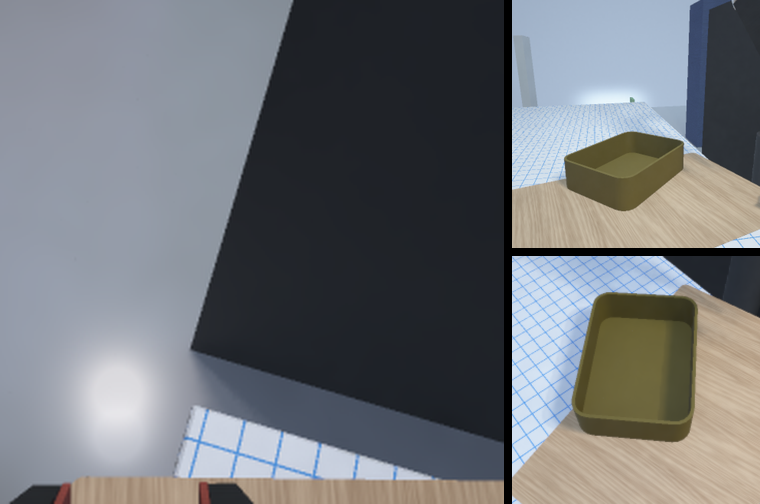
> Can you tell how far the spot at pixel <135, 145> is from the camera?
Approximately 137 centimeters.
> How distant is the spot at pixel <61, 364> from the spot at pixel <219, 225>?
Approximately 41 centimeters.
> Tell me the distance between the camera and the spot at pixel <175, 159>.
Approximately 138 centimeters.
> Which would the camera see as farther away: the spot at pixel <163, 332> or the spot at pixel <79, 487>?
The spot at pixel <163, 332>.
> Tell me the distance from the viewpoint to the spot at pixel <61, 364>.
Approximately 115 centimeters.
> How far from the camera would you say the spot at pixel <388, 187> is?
Approximately 65 centimeters.
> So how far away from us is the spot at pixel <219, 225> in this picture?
Approximately 133 centimeters.
